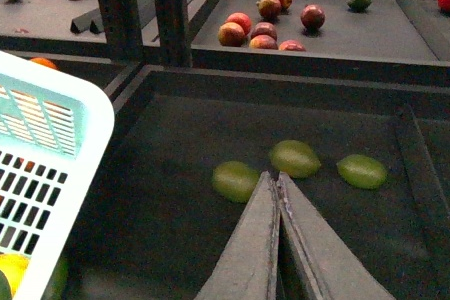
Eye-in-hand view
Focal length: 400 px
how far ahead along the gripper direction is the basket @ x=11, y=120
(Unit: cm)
25.1 cm
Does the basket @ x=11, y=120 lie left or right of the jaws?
Left
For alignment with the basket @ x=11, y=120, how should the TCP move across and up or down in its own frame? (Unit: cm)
Left: 22.9 cm, down: 15.0 cm
